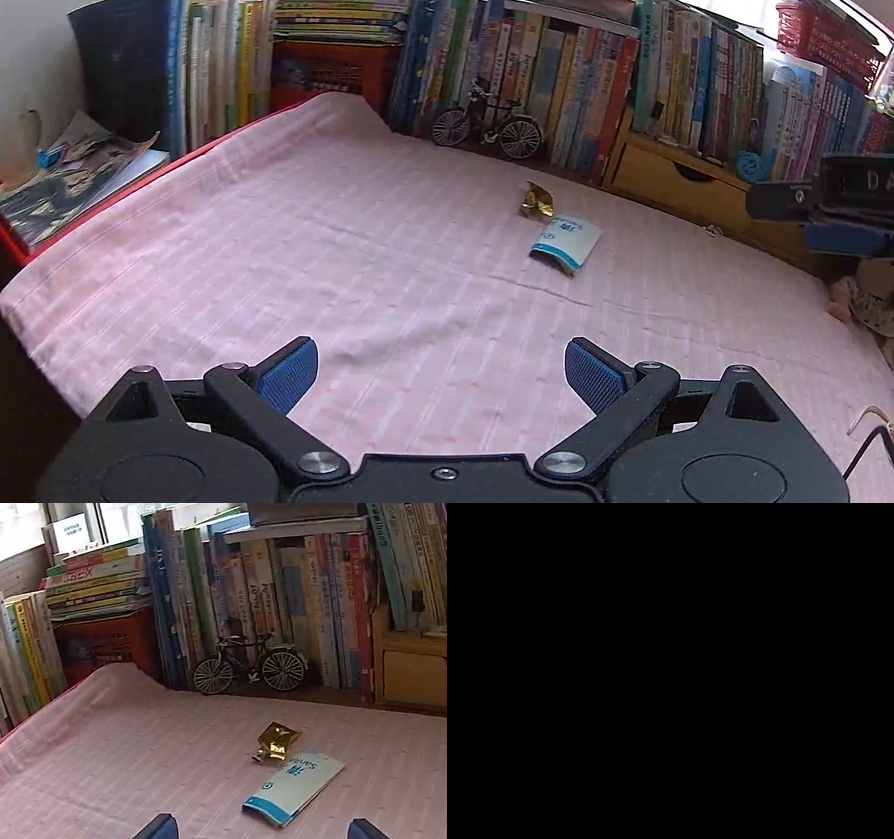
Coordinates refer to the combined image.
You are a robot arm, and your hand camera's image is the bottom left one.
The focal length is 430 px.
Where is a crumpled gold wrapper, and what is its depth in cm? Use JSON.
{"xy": [277, 739], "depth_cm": 50.7}
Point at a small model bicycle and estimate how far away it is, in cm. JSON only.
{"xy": [251, 666], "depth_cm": 66.3}
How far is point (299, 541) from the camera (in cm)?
56.0
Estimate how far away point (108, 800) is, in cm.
47.4
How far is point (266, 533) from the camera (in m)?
0.544
